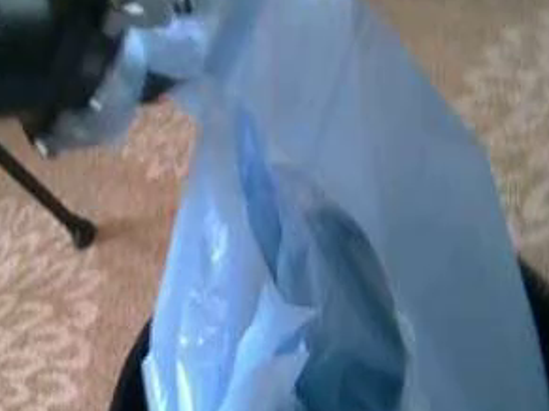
If I'm looking through this camera, how far away is pixel <525, 80>? Tell me briefly.
Answer:
The camera is 82.5 cm from pixel <525, 80>.
If I'm looking through this camera, how far away is pixel <134, 157>? Tell me briefly.
Answer:
The camera is 88.3 cm from pixel <134, 157>.
If I'm looking through this camera, how far away is pixel <470, 89>? Tell me briefly.
Answer:
The camera is 83.7 cm from pixel <470, 89>.
If I'm looking through this camera, how far away is pixel <421, 32>? Tell me briefly.
Answer:
The camera is 93.3 cm from pixel <421, 32>.
If I'm looking through this camera, how far away is pixel <102, 357>? Tell me briefly.
Answer:
The camera is 65.5 cm from pixel <102, 357>.
If I'm looking through this camera, how far away is pixel <536, 164>? Tell me briefly.
Answer:
The camera is 73.5 cm from pixel <536, 164>.
What's the as-the-crow-flies distance from pixel <502, 131> to pixel <421, 32>? Tell me briefly.
Answer:
The distance is about 20.3 cm.
